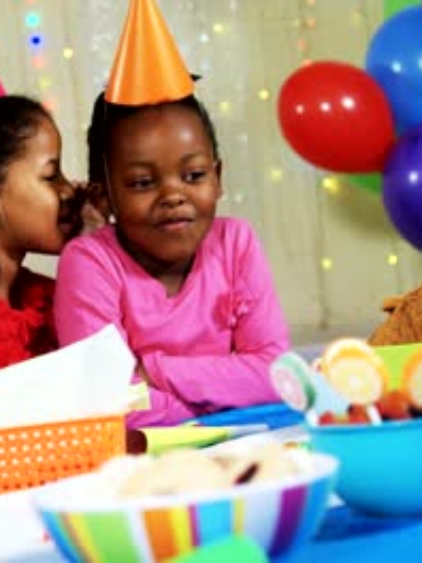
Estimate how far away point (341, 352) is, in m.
0.870
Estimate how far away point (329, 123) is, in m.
2.401
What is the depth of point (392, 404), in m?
0.861
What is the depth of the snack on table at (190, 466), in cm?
70.5
